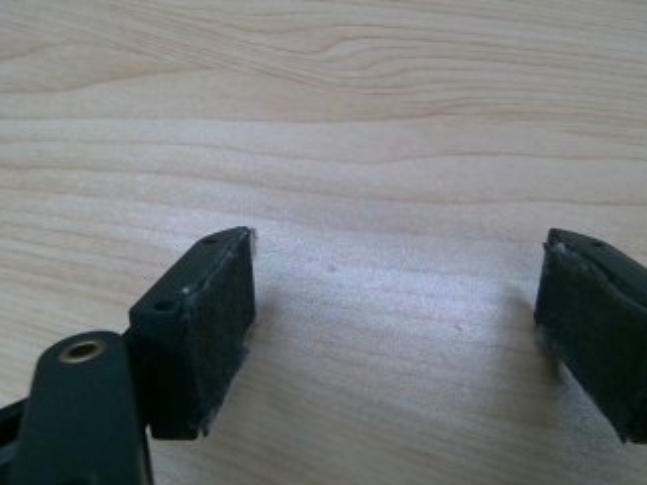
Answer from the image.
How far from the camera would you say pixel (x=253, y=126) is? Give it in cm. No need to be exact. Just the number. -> 13
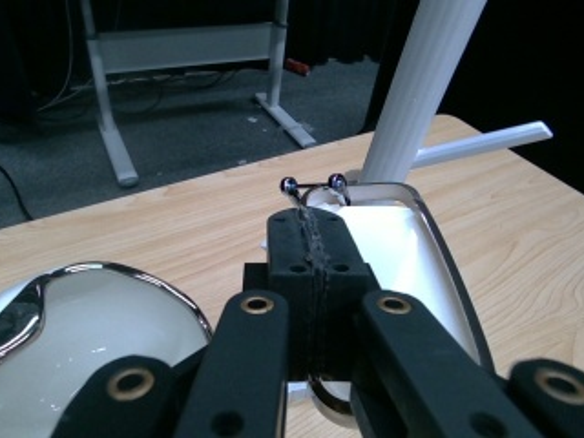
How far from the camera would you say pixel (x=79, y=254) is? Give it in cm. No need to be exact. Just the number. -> 34
